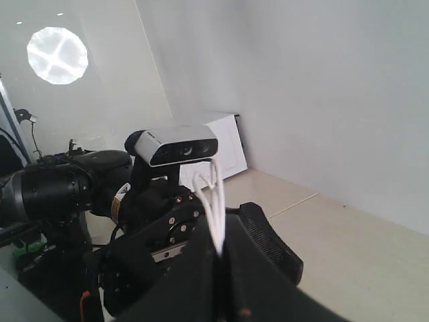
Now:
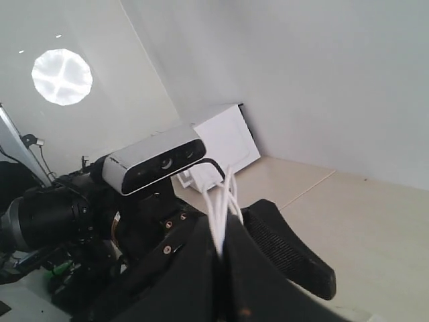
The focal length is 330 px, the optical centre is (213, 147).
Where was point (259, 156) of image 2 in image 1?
[246, 168]
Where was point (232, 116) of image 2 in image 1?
[227, 125]
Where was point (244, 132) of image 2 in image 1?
[236, 142]
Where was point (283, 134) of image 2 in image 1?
[273, 151]
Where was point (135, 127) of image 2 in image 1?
[126, 118]
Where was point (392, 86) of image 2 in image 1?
[383, 124]
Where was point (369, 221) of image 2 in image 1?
[342, 245]
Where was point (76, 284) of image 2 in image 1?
[46, 265]
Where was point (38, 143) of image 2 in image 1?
[31, 119]
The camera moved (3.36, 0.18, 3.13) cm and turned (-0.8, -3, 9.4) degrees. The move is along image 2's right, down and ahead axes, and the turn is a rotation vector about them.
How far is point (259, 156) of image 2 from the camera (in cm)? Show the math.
In image 1: (246, 168)
Lens distortion: small
With the camera's turn undone = (246, 168) rotated by (0.8, 3, -9.4) degrees = (266, 156)
Parallax in x = 266 - 259 = 7 px, too small to triangulate
Estimated depth: about 132.5 cm
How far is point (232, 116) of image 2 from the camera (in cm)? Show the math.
In image 1: (227, 125)
Lens distortion: small
With the camera's turn undone = (227, 125) rotated by (0.8, 3, -9.4) degrees = (240, 117)
Parallax in x = 240 - 232 = 8 px, too small to triangulate
Estimated depth: about 125.6 cm
